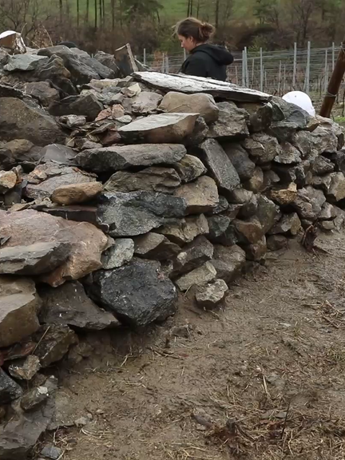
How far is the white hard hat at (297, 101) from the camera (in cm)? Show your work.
Edges: (282, 95), (315, 114)
Physical span ≈ 35.8 cm
Span in pixels = √((315 − 282)² + (114 − 95)²) = 38 px
Focal length ≈ 630 px
Distance from the camera = focal length × physical span ÷ span in pixels = 630 × 35.8 ÷ 38 = 593.5 cm
